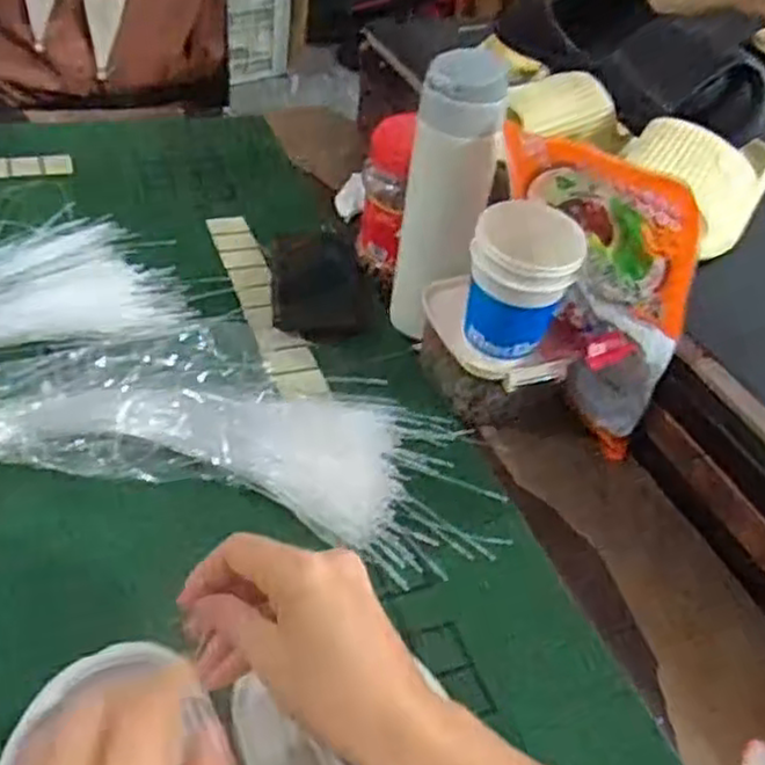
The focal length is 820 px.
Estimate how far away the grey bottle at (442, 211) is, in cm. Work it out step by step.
Endpoints: (466, 48), (418, 341)
True span ~ 22.9 cm
Span in pixels = sqrt((466 - 418)**2 + (341 - 48)**2) = 297 px
Depth = focal length * true span / span in pixels = 820 * 22.9 / 297 = 63.2 cm
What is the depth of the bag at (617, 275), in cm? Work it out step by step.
Endpoints: (515, 121), (611, 460)
True span ~ 25.4 cm
Span in pixels = sqrt((611 - 515)**2 + (460 - 121)**2) = 352 px
Depth = focal length * true span / span in pixels = 820 * 25.4 / 352 = 59.2 cm
